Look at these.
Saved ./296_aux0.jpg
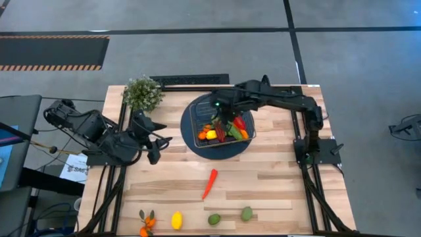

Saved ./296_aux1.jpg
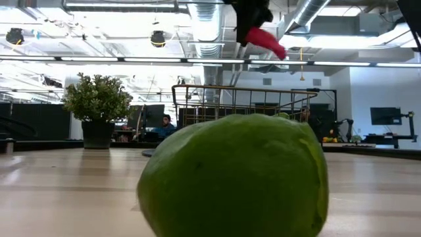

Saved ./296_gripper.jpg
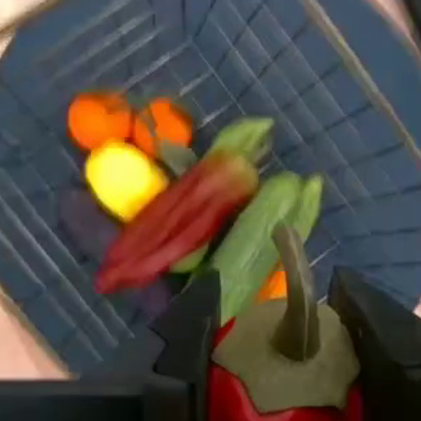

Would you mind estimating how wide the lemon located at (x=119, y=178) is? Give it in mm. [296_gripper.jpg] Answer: 49mm
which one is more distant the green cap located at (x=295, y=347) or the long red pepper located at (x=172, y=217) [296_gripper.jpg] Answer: The long red pepper
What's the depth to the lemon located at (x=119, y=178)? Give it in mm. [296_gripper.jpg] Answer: 296mm
